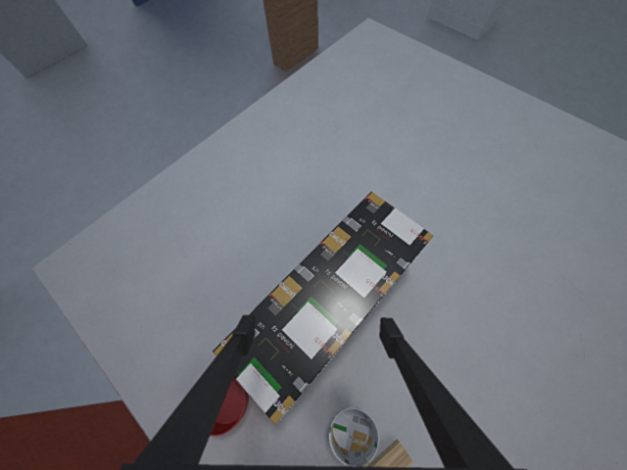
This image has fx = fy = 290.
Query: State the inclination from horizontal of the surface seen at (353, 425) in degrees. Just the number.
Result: 0
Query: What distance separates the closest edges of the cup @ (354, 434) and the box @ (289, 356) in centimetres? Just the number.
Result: 3.6
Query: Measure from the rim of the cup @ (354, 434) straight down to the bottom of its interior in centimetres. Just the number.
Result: 3.4
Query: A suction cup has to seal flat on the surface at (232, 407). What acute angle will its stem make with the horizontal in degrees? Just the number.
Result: 90
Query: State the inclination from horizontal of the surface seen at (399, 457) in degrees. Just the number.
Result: 0
